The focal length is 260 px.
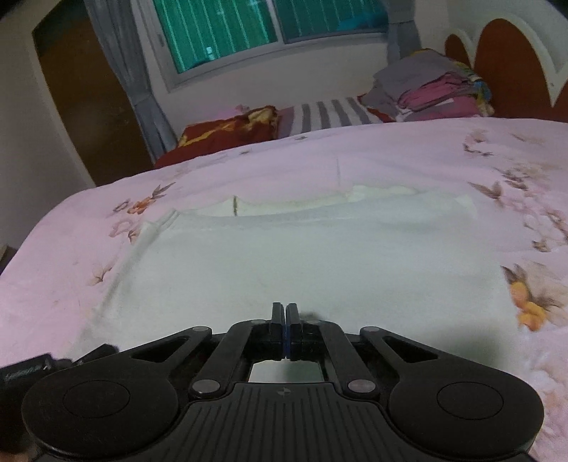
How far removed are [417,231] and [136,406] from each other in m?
0.24

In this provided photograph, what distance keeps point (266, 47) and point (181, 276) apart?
69.18 inches

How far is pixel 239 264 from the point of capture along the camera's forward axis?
0.25 m

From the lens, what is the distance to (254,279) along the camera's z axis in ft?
0.75

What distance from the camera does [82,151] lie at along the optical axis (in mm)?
1785

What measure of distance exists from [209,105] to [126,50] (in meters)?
0.79

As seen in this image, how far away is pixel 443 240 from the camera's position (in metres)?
0.20

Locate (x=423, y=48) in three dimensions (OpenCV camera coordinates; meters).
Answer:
(0.913, -1.269, 1.146)

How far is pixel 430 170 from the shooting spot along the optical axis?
0.935 ft

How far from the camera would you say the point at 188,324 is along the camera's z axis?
0.21 m

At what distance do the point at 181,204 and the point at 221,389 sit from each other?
35.5cm

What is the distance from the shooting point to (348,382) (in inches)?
2.25

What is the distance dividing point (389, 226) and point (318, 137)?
26.7 centimetres

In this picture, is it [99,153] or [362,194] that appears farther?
[99,153]

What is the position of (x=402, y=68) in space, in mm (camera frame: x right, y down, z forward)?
(672, -982, 1097)

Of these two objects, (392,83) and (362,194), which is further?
(392,83)

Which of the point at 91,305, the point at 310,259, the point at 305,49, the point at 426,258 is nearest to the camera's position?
the point at 426,258

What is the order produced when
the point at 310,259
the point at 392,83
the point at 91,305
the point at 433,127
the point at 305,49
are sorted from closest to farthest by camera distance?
the point at 310,259, the point at 91,305, the point at 433,127, the point at 392,83, the point at 305,49

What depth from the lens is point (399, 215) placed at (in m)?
0.24

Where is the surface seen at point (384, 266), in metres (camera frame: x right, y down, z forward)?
(0.084, 0.016, 0.203)

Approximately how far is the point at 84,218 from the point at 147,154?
5.445ft

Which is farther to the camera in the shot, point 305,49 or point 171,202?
point 305,49

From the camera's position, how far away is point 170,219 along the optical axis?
1.130ft
